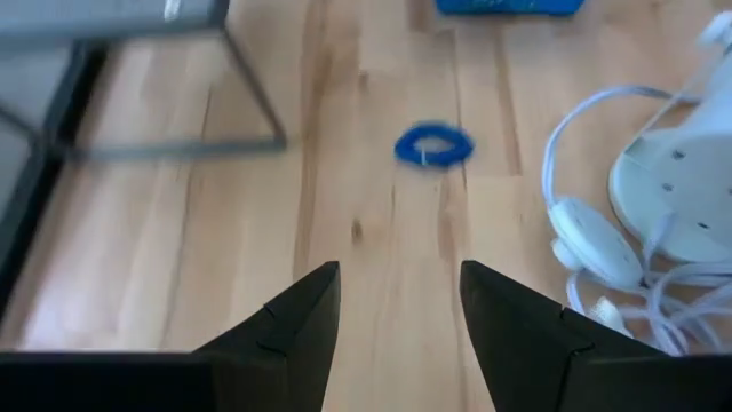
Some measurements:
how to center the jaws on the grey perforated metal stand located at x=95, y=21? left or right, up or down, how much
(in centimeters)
15.9 to the left / 8.4 up
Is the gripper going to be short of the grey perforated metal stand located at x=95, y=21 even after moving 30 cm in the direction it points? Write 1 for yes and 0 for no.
0
